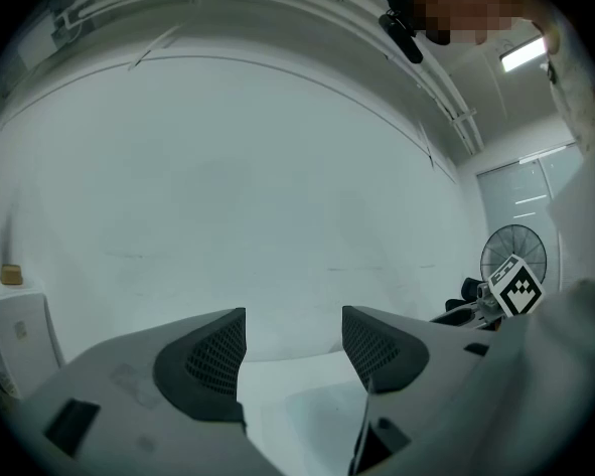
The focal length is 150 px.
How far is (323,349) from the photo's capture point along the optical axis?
1.733 feet

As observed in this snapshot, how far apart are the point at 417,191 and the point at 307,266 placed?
1013mm

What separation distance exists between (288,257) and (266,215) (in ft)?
0.53

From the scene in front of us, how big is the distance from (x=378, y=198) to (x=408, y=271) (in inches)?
18.28

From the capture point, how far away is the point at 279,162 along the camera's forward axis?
1.769 feet

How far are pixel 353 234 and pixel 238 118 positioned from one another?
0.69 meters

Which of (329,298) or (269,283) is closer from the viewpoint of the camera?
(269,283)

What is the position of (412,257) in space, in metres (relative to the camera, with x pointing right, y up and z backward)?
(0.698, -0.119, -0.801)

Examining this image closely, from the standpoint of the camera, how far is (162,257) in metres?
0.37

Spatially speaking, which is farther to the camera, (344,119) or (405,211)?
(405,211)

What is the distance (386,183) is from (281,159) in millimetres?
608

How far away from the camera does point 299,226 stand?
0.54 m

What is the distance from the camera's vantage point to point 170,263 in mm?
377

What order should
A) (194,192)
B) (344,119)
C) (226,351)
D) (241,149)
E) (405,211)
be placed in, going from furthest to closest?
(405,211) > (344,119) > (241,149) > (194,192) > (226,351)

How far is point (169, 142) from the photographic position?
0.39m

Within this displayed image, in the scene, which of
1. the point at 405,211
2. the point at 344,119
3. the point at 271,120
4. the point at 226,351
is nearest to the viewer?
the point at 226,351

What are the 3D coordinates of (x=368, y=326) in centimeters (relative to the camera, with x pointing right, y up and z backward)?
(3.4, -4.2, -6.3)

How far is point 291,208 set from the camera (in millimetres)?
539

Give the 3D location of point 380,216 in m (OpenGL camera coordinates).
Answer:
(0.418, 0.106, -0.713)

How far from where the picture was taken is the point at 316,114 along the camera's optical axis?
2.092 feet

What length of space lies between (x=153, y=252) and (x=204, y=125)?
49.0cm

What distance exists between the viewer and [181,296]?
0.38m

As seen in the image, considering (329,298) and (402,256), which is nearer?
(329,298)
